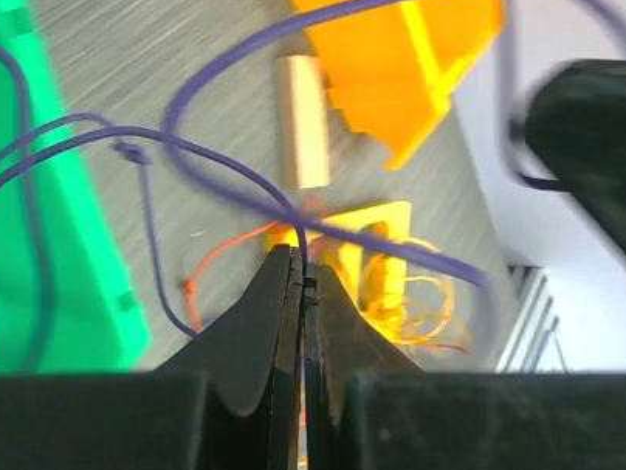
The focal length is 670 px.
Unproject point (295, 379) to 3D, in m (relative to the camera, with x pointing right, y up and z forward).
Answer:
(-0.002, -0.017, 0.083)

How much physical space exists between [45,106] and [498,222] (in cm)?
57.2

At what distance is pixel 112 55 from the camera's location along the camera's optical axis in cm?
29.2

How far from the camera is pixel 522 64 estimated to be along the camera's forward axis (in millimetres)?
556

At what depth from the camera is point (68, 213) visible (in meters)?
0.20

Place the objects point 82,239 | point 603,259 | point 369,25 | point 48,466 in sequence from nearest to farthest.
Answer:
point 48,466 → point 82,239 → point 369,25 → point 603,259

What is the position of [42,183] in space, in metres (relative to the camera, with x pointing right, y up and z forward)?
(-0.080, 0.015, 0.197)

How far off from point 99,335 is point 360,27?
0.752 feet

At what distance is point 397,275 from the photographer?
45.0 cm

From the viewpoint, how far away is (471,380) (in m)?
0.04

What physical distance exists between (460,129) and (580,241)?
0.20 m

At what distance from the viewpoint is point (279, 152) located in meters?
0.38

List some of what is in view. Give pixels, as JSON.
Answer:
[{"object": "thin dark purple cable", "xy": [22, 141]}]

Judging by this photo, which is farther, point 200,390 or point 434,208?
point 434,208

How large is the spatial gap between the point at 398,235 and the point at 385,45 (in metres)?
0.14

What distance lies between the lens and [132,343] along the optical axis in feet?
0.70

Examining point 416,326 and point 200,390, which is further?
point 416,326

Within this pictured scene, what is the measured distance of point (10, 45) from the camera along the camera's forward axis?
17.8 centimetres
